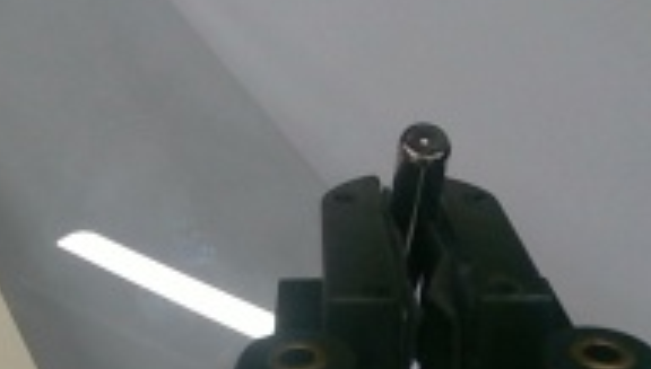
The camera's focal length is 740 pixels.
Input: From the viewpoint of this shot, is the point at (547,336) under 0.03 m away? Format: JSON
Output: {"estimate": false}
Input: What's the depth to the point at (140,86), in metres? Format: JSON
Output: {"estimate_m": 0.204}
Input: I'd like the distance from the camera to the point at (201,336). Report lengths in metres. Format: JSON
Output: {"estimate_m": 0.172}
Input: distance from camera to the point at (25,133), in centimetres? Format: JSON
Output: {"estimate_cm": 19.3}
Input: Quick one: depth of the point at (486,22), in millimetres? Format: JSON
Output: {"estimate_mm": 230}
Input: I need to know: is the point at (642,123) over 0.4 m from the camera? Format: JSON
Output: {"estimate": false}
